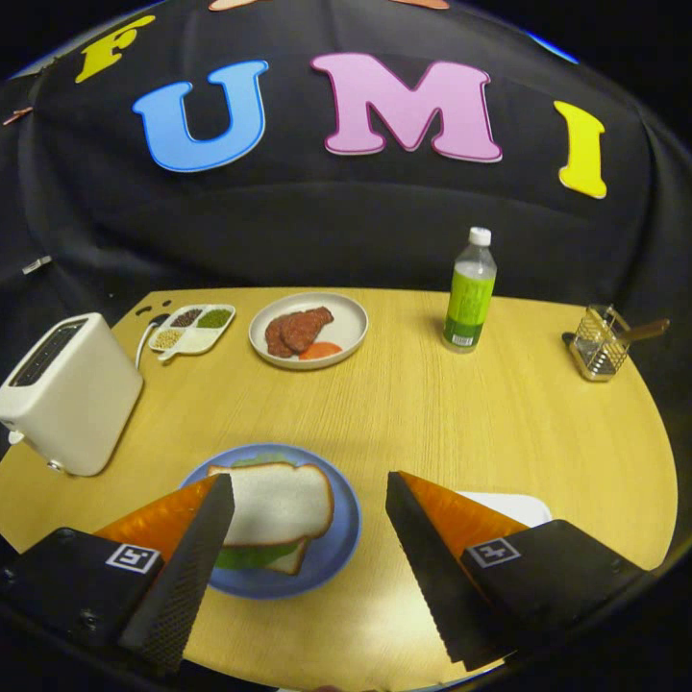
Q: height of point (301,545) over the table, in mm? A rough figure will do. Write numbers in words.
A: nineteen millimetres
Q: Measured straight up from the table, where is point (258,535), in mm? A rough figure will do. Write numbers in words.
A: twenty-four millimetres
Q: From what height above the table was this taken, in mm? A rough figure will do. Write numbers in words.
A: three hundred thirty-two millimetres
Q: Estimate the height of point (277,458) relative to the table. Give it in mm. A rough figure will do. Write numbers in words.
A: twenty-three millimetres
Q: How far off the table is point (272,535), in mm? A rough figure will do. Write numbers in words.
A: twenty-four millimetres
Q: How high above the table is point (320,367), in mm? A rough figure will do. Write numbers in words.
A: zero millimetres
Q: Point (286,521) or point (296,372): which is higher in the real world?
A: point (286,521)
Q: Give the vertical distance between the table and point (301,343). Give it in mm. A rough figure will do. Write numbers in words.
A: eighteen millimetres
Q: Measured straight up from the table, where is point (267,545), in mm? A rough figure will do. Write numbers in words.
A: twenty-one millimetres
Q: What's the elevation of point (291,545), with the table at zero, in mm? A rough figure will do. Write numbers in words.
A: twenty millimetres
